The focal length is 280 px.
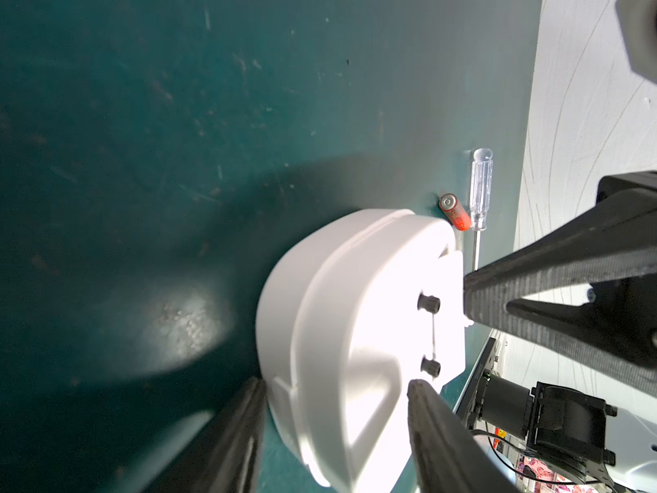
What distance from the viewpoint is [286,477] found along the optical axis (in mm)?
116

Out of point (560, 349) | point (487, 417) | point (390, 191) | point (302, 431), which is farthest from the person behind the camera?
point (487, 417)

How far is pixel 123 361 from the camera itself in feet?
0.214

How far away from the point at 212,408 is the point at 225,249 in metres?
0.045

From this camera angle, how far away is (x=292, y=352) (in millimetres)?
80

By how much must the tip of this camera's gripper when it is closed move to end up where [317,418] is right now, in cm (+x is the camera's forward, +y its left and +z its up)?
(-1.7, 0.6, 0.3)

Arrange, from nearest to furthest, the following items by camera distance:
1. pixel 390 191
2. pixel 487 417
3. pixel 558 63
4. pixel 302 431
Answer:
pixel 302 431 → pixel 390 191 → pixel 487 417 → pixel 558 63

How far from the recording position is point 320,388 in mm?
76

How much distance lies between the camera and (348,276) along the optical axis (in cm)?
8.0

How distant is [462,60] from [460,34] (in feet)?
0.053

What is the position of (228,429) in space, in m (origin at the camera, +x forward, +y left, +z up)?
(0.075, 0.026, -0.046)

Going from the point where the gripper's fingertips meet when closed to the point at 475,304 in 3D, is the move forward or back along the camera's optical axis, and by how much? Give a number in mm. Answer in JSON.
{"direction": "forward", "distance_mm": 21}

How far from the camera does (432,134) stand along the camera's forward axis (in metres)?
0.174

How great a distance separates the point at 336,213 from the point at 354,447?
75 mm

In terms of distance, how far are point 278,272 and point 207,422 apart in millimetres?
46

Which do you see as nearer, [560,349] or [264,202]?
[264,202]

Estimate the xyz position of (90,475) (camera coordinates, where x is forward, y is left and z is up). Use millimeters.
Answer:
(64, 53, -48)

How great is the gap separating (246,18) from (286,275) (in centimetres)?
6.8

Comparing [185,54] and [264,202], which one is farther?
[264,202]

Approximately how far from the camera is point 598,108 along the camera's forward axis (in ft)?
1.460

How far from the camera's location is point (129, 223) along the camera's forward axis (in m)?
0.061

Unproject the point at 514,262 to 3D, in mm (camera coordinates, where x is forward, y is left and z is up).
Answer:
(108, -75, -6)

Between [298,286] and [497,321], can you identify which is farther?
[497,321]

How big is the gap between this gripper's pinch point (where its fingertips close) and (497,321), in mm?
74

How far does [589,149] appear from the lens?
1.537 ft

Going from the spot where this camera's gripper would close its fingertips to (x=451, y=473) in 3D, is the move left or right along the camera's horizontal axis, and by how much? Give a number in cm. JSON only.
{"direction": "right", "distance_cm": 2.5}

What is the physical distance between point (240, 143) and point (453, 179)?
7.42 inches
